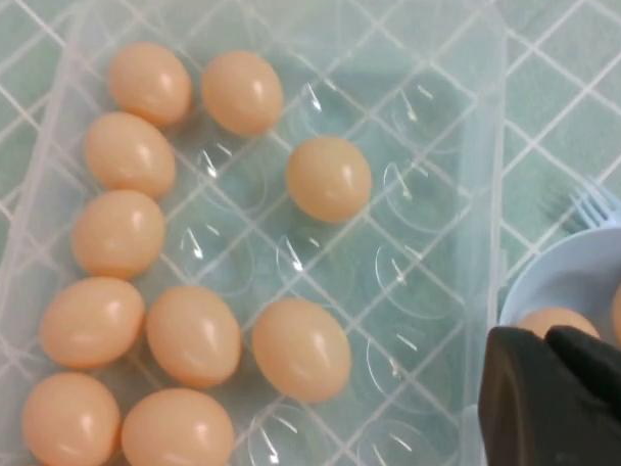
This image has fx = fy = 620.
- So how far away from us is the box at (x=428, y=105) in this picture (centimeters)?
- 37.5 cm or so.
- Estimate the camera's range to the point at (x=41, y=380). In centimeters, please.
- The camera is 31.0 cm from the point at (x=41, y=380).
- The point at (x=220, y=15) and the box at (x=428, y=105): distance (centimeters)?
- Around 15.2 cm.
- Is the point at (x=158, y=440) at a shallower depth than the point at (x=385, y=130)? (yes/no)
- Yes
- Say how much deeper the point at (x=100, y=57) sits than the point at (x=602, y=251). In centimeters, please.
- 9.8 cm more distance.
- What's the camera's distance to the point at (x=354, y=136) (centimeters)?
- 37.4 cm or so.
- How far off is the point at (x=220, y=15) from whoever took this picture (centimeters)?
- I'd estimate 41.5 cm.
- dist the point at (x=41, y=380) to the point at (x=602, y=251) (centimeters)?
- I get 28.0 cm.
